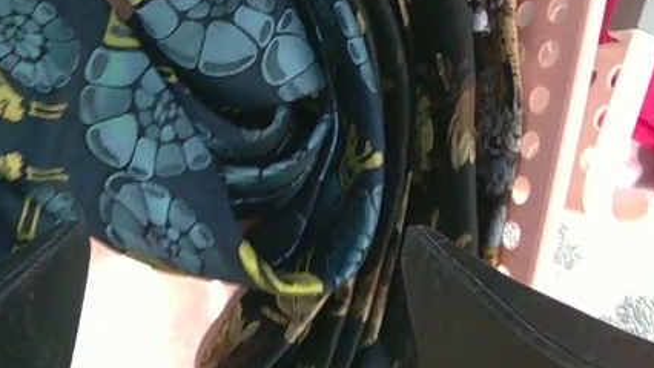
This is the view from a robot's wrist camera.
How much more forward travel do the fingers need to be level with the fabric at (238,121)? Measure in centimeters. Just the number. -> 6.1
